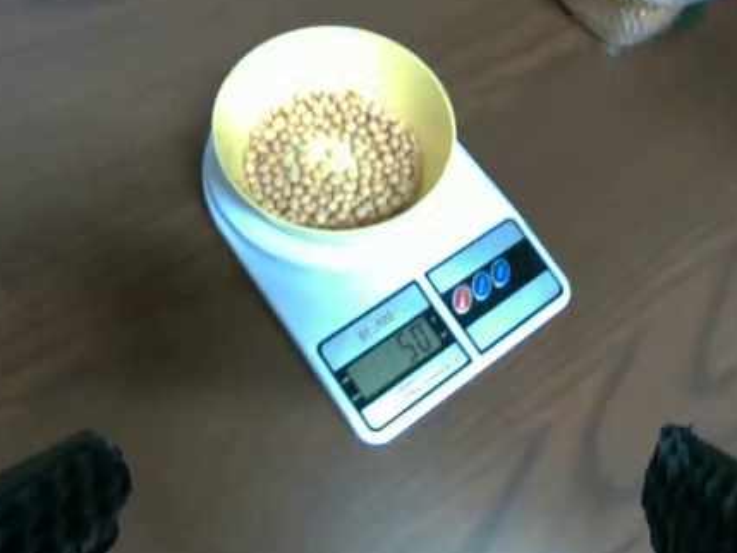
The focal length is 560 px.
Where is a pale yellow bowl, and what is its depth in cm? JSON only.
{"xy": [315, 57], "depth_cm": 30.4}
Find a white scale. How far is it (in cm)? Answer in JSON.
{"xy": [404, 306], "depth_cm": 30.9}
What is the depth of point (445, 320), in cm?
31.2
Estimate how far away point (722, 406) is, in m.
0.333
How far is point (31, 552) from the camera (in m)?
0.076
